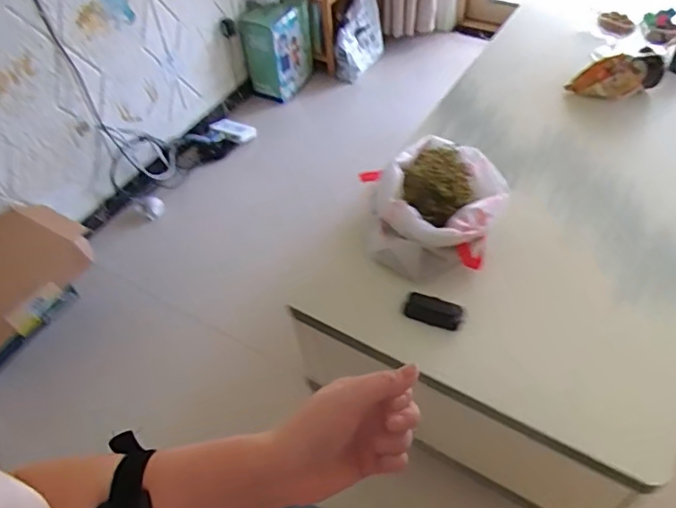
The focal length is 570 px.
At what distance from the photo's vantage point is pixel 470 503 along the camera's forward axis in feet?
4.383

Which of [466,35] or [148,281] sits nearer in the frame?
[148,281]

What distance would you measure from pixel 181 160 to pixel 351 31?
2.920ft

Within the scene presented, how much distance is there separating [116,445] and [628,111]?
141.2 centimetres

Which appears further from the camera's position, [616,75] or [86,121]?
[86,121]

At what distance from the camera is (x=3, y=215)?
1.574m

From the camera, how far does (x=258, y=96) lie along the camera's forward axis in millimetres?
2445

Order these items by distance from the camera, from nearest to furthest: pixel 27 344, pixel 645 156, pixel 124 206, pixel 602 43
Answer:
pixel 645 156, pixel 602 43, pixel 27 344, pixel 124 206

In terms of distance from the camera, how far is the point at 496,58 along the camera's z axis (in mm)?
1527

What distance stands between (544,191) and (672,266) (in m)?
0.284

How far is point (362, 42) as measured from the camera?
2.432m

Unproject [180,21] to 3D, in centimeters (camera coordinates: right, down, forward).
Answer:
(-56.2, -82.7, 202.2)

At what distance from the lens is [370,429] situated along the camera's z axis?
0.383 meters

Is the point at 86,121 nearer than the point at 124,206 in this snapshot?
Yes

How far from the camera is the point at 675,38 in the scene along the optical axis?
4.539 ft

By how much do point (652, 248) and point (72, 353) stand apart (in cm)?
157.2

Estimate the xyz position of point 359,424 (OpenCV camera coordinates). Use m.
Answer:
(0.014, 0.114, 0.380)

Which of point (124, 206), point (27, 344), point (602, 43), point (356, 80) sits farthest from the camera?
point (356, 80)

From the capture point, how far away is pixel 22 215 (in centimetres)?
159.5

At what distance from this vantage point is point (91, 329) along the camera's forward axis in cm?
172.2

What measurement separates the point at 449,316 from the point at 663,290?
16.36 inches

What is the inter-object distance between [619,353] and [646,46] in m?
0.809

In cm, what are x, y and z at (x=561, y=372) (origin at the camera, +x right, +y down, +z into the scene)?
(45.8, 24.2, 116.2)
